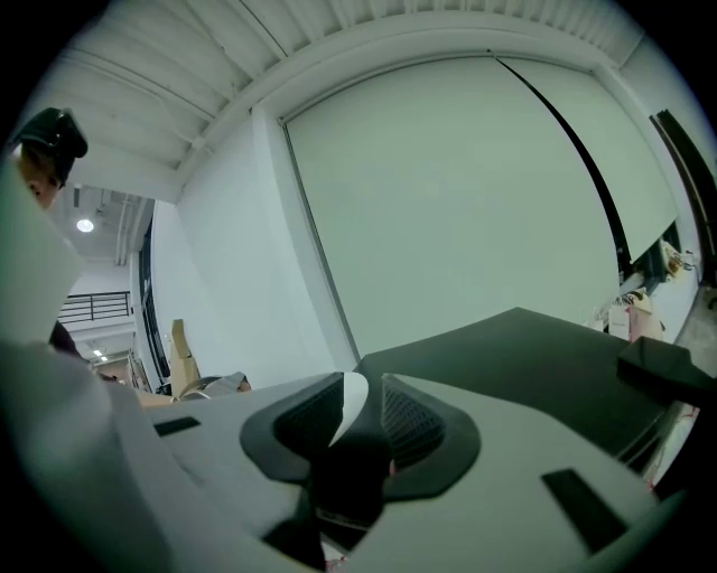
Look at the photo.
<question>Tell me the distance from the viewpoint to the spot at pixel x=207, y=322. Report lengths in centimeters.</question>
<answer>86.0cm.</answer>
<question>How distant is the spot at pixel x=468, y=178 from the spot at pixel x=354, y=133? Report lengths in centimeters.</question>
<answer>64.8cm.</answer>
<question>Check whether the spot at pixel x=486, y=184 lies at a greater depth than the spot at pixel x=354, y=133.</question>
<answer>No.</answer>
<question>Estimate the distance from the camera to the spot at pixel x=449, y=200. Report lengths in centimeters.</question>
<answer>65.1cm.</answer>
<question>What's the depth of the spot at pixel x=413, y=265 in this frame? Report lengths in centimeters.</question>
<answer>69.8cm.</answer>
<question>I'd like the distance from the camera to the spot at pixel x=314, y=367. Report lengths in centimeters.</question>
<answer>60.1cm.</answer>
